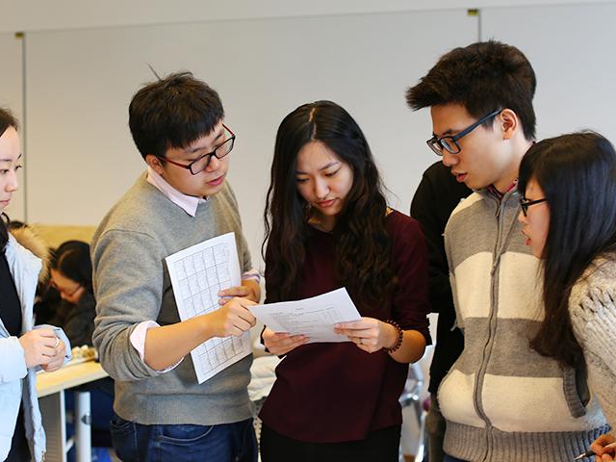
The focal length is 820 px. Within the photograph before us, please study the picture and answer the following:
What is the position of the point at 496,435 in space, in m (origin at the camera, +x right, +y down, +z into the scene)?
(0.36, 0.40, 1.60)

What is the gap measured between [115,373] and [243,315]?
29 centimetres

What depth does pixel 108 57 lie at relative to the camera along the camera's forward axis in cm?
467

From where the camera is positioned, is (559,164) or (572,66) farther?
(572,66)

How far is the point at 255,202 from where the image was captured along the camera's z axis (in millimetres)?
4494

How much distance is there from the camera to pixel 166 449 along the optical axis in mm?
1741

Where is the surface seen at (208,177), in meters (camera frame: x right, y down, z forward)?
(-0.21, -0.11, 1.76)

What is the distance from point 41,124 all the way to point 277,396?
3518mm

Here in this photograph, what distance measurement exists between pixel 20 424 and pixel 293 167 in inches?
35.7

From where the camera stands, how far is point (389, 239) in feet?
5.74

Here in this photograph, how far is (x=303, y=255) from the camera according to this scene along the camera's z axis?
177 centimetres

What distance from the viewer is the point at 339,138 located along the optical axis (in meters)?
1.72

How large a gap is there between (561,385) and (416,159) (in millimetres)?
2749

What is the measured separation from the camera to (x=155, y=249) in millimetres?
1702

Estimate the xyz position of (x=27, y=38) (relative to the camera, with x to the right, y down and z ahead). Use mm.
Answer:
(-1653, -1132, 4815)

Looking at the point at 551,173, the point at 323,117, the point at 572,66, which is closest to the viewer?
the point at 551,173

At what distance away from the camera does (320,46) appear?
430cm

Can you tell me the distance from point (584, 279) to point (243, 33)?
333cm

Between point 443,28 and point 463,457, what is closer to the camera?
point 463,457

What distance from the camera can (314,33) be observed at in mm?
4307

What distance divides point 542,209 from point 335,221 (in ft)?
1.59

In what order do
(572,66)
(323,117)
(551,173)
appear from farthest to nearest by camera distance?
(572,66) → (323,117) → (551,173)

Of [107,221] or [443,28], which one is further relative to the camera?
[443,28]
